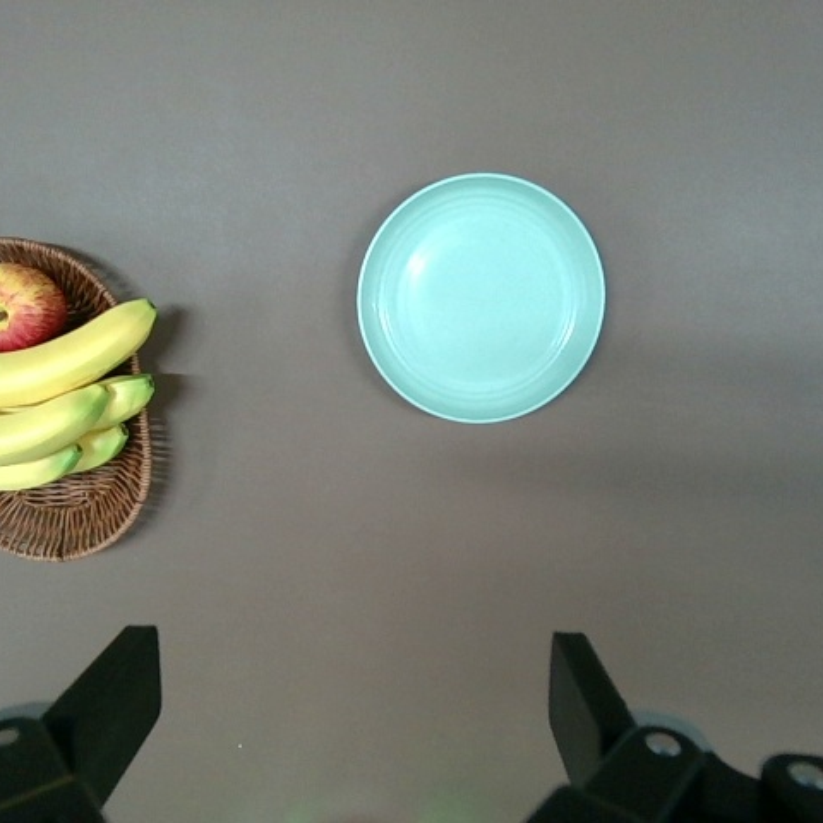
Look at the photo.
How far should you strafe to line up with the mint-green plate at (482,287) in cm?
right 7.9
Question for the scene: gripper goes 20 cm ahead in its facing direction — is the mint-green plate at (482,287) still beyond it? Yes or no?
Yes
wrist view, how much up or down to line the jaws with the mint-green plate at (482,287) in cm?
up 13.7
